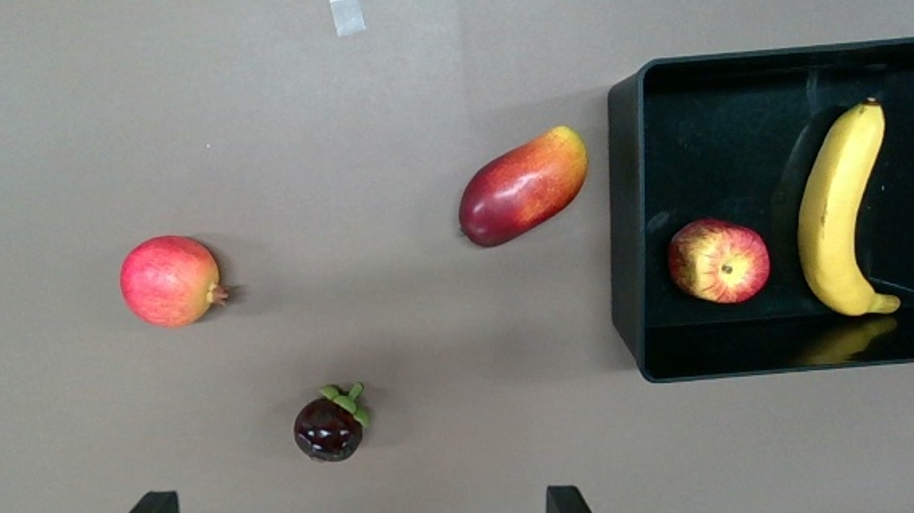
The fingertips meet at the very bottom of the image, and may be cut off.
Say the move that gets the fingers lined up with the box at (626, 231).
Right by 18.8 centimetres and up by 6.2 centimetres
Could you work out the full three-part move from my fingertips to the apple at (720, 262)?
Right by 26.0 centimetres, up by 3.8 centimetres and forward by 33.3 centimetres
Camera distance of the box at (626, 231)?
50.1 centimetres
